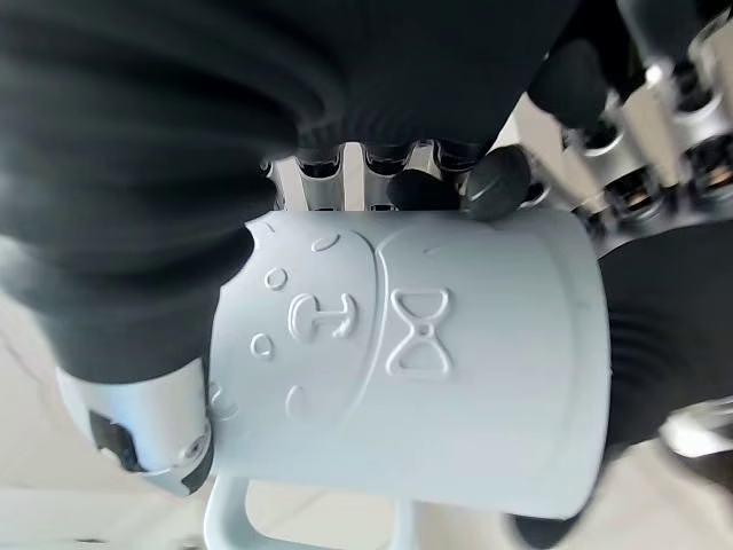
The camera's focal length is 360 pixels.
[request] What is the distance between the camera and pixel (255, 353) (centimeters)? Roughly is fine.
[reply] 10 centimeters.
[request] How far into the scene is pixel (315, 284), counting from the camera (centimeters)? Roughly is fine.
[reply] 10 centimeters.
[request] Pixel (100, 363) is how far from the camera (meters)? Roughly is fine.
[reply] 0.07 meters.
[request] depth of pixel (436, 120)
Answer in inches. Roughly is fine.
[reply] 3 inches.
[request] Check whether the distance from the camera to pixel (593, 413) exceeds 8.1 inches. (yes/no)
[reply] No.
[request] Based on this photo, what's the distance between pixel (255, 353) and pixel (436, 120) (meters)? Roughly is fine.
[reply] 0.07 meters.
